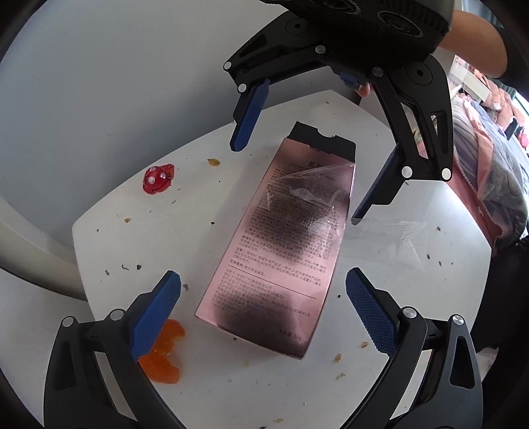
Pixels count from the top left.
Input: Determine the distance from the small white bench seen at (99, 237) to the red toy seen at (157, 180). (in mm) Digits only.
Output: 75
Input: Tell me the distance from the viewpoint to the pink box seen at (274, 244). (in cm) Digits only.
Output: 10.7
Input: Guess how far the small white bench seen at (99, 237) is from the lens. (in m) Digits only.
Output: 0.132
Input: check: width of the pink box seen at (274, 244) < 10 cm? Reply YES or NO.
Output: YES
